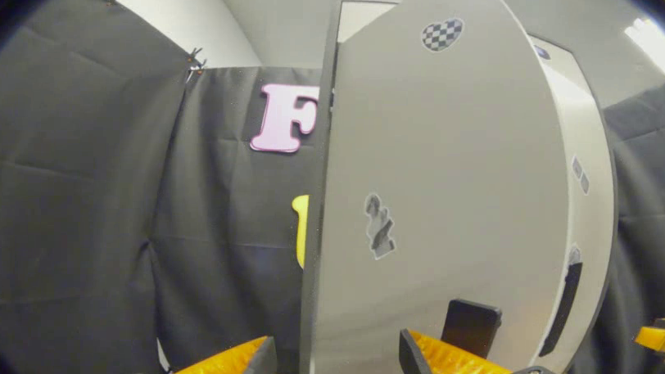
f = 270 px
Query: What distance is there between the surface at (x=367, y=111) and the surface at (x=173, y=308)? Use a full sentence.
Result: In the real scene, the surface at (x=367, y=111) and the surface at (x=173, y=308) are separated by 91 cm, point to point.
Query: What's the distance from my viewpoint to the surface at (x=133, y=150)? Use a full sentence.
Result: The surface at (x=133, y=150) lies at roughly 68 cm from the camera.
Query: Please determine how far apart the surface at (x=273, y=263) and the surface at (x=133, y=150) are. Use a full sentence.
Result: The segment joining the surface at (x=273, y=263) and the surface at (x=133, y=150) has a length of 65 cm.
